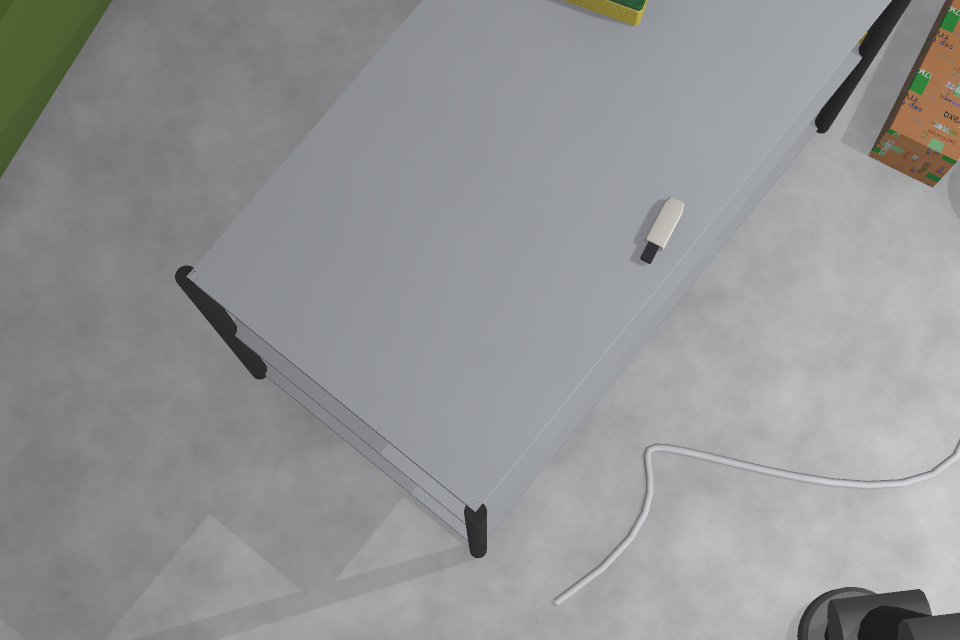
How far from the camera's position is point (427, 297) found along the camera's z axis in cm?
127.3

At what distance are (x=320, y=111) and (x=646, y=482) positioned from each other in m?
0.435

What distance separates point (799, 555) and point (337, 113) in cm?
61.8

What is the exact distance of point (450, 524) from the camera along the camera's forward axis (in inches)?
65.22

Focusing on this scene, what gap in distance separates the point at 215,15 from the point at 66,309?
0.294 m

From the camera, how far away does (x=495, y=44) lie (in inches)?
51.29

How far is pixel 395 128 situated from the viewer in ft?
4.242

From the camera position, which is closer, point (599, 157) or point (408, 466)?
point (599, 157)

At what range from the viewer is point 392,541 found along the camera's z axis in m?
1.665

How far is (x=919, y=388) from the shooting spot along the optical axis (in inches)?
66.39

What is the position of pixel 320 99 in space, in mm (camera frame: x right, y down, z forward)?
(-141, -196, 1732)

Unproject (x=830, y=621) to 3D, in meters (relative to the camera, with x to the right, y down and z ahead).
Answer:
(0.273, 0.234, 1.520)

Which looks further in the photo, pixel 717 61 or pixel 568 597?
pixel 568 597

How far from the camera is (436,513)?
1.658 meters

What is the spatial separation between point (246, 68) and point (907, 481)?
0.681 metres

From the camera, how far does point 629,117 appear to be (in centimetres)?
129.4

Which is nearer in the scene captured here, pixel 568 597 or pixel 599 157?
pixel 599 157
